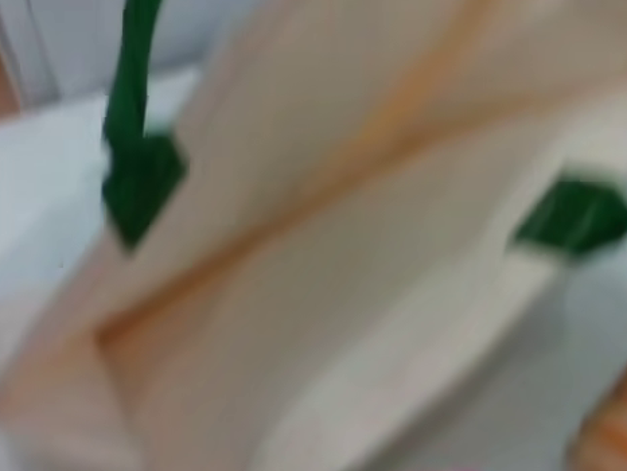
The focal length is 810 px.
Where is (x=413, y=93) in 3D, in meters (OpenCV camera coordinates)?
(0.046, -0.066, 0.376)

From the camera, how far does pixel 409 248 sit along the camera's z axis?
35.5 centimetres

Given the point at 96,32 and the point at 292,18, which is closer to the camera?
the point at 292,18

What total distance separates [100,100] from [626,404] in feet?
1.976

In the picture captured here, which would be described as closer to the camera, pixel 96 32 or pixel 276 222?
pixel 276 222

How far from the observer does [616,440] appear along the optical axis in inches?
12.30

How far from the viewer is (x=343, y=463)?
0.902 feet

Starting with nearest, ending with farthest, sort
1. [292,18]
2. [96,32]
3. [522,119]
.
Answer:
1. [292,18]
2. [522,119]
3. [96,32]

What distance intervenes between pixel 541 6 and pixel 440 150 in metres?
0.082

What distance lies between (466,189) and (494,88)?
0.048 metres

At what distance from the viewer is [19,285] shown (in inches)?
20.70

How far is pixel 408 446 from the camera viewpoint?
366 mm

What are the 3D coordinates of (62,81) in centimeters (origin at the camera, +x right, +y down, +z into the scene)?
(-25.1, -15.4, 80.4)

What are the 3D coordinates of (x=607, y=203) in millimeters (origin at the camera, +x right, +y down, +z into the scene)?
(104, -11, 294)

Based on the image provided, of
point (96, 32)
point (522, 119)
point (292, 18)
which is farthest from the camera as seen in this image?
point (96, 32)

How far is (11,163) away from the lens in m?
0.692

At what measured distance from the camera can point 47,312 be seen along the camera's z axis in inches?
11.01

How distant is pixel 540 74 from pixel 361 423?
17.1 centimetres

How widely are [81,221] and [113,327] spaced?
206mm

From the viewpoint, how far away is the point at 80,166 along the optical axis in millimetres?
665

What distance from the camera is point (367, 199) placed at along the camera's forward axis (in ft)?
1.295

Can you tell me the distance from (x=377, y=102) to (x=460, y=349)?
129 mm

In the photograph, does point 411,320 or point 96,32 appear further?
point 96,32
